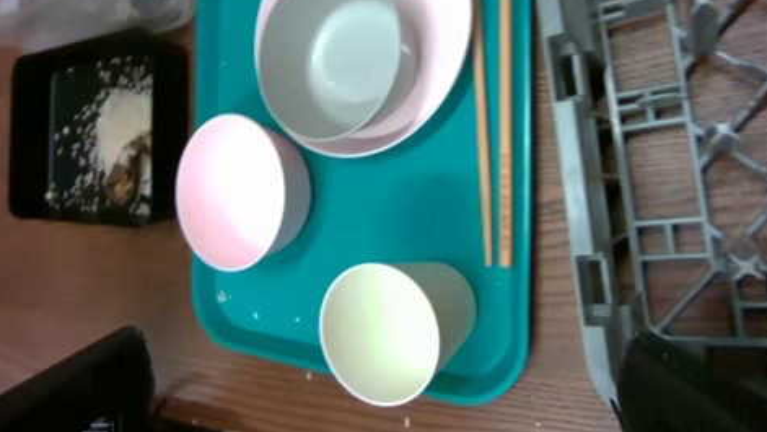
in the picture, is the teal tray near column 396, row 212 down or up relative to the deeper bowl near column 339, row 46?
Down.
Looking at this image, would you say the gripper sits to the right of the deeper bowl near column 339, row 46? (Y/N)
Y.
